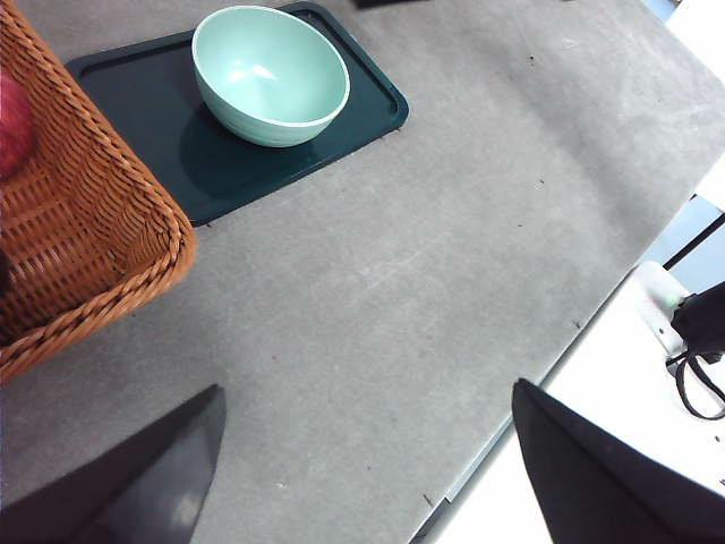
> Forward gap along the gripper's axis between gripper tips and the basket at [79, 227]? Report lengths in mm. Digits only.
219
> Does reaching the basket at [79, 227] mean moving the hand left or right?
left
